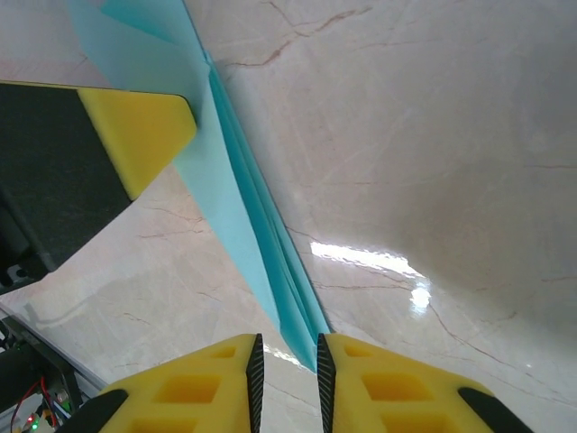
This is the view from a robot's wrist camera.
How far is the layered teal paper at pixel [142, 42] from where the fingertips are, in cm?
14.1
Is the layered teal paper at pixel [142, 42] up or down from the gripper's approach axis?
up
